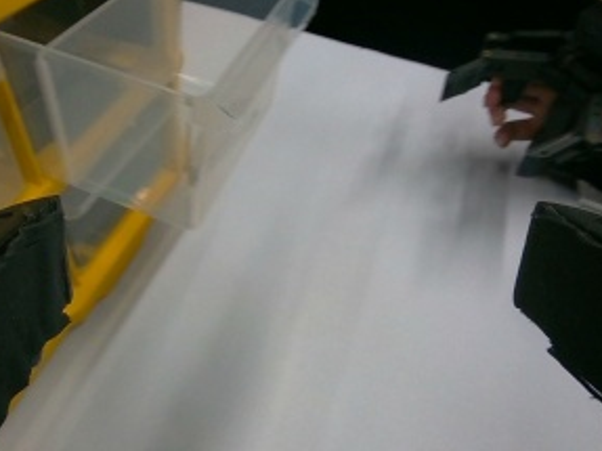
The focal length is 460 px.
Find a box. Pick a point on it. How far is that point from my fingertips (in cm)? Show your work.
Where the fingertips would meet: pixel (288, 229), depth ~ 11.4 cm
Box: pixel (152, 154), depth ~ 18.8 cm
Forward = object depth - fingertip depth = 18.8 - 11.4 = 7.4 cm
Right of the fingertips ~ -5.0 cm
Down from the fingertips ~ -2.6 cm
Straight-line distance = sqrt(forward**2 + right**2 + down**2) = sqrt(7.4**2 + (-5.0)**2 + (-2.6)**2) = 9.3 cm
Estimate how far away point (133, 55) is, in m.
0.23
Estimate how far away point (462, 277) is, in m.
0.36
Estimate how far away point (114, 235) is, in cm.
32.4
